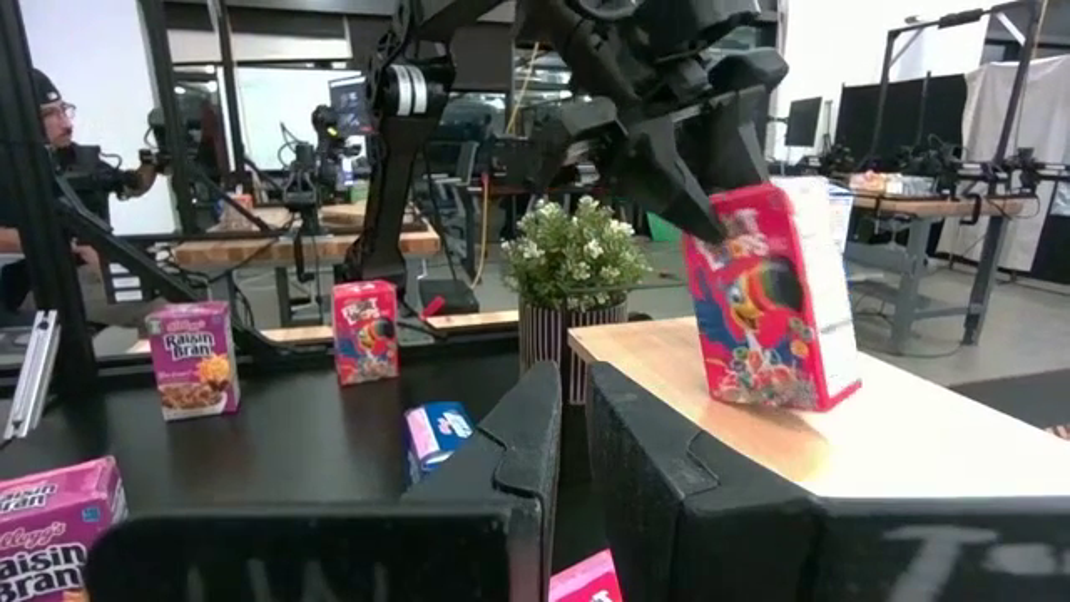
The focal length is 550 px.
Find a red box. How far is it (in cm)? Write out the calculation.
Location: (365, 300)
Endpoints: (365, 281), (365, 380)
Apparent size = 380 − 281 = 99 px
Physical size ≈ 12.6 cm
Distance from the camera = focal length × physical size / apparent size = 550 × 12.6 / 99 = 70.0 cm
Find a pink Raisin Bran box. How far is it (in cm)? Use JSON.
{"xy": [61, 504], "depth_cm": 26.8}
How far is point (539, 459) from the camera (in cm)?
6.9
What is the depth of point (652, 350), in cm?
41.5
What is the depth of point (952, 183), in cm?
318.5
